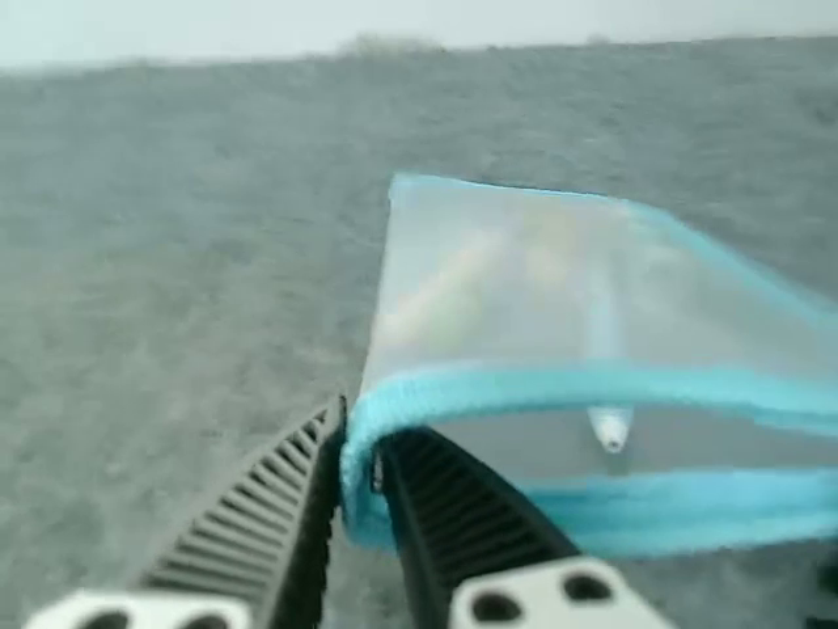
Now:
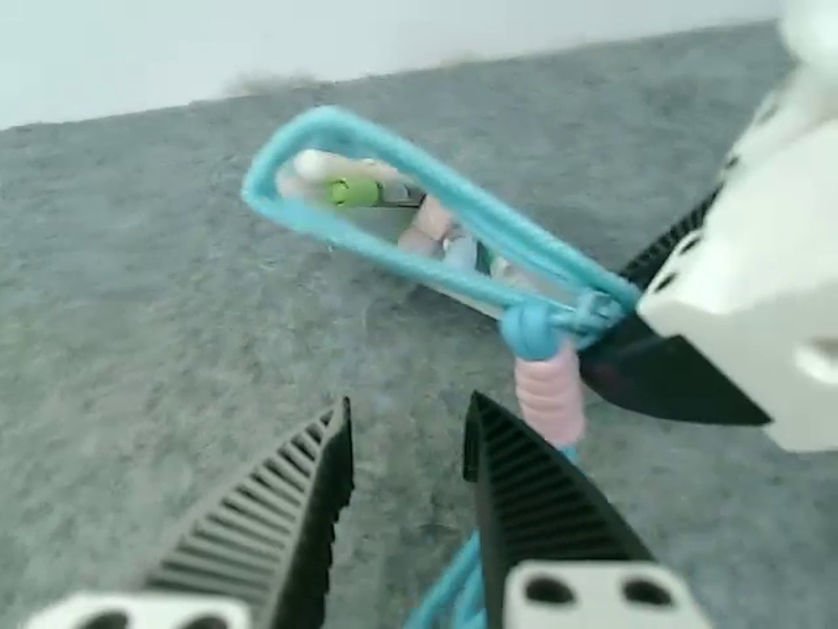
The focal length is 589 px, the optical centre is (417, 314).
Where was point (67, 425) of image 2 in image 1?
[152, 378]
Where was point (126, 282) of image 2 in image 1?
[223, 236]
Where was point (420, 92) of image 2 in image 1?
[546, 69]
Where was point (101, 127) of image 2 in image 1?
[211, 70]
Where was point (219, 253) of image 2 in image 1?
[320, 218]
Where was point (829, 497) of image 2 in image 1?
out of view
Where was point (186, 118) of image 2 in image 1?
[298, 71]
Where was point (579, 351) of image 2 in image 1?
moved
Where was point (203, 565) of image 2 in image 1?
on the gripper
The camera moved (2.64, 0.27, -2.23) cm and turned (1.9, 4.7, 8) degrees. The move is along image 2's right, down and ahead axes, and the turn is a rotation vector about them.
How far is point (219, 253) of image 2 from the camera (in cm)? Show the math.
In image 1: (320, 218)
Lens distortion: small
Corrected for the turn = (320, 218) rotated by (-1.9, -4.7, -8) degrees = (259, 254)
Parallax in x = 259 - 219 = 40 px
Pixels from centre = 259 - 417 = -158 px
Depth = (focal length * move right - pixels from centre * move ahead) / parallax = (589 * 2.64 - (-158) * (-2.23)) / 40 = (1554.96 - 352.34) / 40 = 1202.62 / 40 = 30.1 cm
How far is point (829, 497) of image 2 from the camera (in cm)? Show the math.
In image 1: out of view, so can't triangulate
Estimated depth: about 22.1 cm
